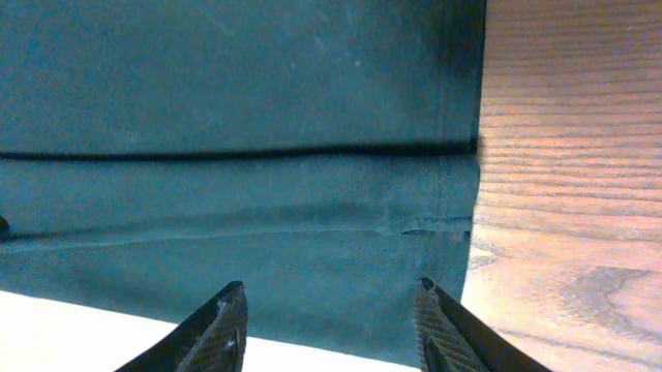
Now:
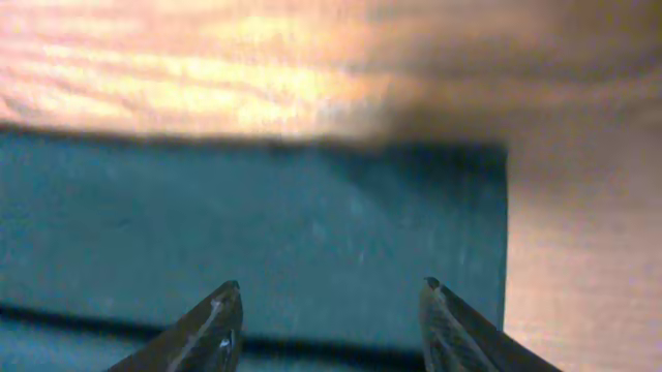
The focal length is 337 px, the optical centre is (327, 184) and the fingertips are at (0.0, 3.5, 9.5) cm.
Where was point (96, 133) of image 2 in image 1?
out of view
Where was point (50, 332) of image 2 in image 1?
[83, 168]
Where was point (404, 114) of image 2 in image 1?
out of view
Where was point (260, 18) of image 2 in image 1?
out of view
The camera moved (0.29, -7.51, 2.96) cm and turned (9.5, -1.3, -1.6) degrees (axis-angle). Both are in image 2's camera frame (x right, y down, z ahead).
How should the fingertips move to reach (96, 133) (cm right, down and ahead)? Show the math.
Same point in image 1: out of view, so can't triangulate
Depth ≈ 19.9 cm
Right of the camera ≈ -13.8 cm
Down from the camera ≈ -3.0 cm
Offset = (right, down, depth) − fingertips = (-13.8, -3.0, 19.9) − (0.0, 3.5, 9.5) = (-13.8, -6.5, 10.4) cm
Between the fingers? no
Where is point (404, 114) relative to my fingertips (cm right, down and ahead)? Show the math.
Same point in image 1: out of view, so can't triangulate
Depth ≈ 15.8 cm
Right of the camera = (x − centre x) × depth ÷ focal length = (404 − 327) × 15.8 ÷ 337 = 3.6 cm
Down from the camera = (y − centre y) × depth ÷ focal length = (114 − 184) × 15.8 ÷ 337 = -3.3 cm
Offset = (right, down, depth) − fingertips = (3.6, -3.3, 15.8) − (0.0, 3.5, 9.5) = (3.6, -6.8, 6.3) cm
Between the fingers? no
